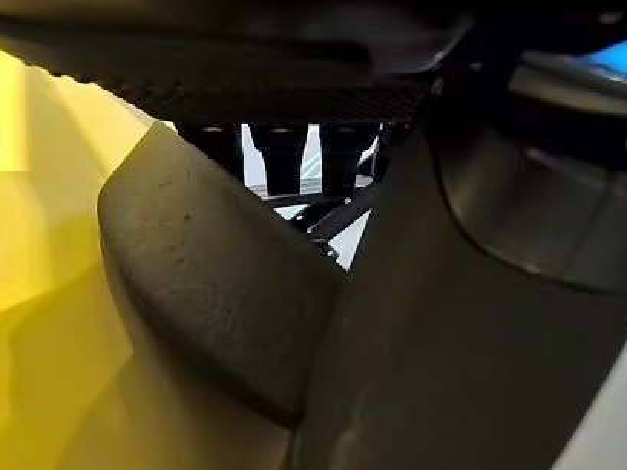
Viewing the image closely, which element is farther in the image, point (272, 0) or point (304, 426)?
point (304, 426)

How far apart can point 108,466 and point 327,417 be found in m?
0.045

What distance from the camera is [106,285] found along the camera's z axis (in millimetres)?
114

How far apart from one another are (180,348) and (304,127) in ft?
0.201

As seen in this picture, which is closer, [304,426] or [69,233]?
[304,426]

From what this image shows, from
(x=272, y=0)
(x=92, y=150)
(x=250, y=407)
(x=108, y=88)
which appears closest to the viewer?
(x=272, y=0)

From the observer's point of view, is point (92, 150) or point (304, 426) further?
point (92, 150)

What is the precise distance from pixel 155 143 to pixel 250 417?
0.074 m

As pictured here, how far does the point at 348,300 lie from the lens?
73 mm

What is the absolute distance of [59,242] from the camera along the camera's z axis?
0.370 feet

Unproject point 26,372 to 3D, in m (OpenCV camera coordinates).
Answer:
(-0.054, 0.026, 0.089)

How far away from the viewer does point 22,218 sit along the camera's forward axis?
110mm

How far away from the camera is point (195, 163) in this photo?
0.114m

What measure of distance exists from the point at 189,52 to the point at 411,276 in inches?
1.54

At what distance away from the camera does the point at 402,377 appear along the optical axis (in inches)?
2.52

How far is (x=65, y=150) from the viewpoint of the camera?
0.467 ft

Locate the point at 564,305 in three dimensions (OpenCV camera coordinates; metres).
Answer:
(0.030, 0.008, 0.056)

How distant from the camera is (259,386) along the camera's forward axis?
93mm

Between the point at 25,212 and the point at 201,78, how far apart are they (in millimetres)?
75

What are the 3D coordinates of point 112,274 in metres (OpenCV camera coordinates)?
(-0.050, 0.010, 0.117)

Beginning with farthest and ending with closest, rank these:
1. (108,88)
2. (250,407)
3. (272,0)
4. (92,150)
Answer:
1. (92,150)
2. (250,407)
3. (108,88)
4. (272,0)

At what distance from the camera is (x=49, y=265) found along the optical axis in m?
0.107

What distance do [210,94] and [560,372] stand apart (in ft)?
0.198
